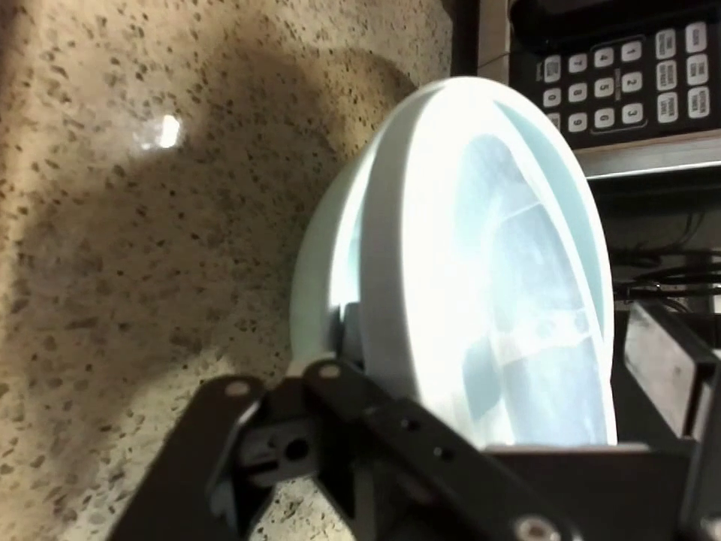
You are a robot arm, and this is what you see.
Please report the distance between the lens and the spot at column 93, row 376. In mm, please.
roughly 165 mm
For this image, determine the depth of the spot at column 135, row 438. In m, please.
roughly 0.175 m
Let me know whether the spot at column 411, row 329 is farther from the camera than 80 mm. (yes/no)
yes
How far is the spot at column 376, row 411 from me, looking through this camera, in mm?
roughly 98 mm
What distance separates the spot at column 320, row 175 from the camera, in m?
roughly 0.256 m
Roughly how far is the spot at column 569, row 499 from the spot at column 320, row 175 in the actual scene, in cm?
roughly 19.7 cm
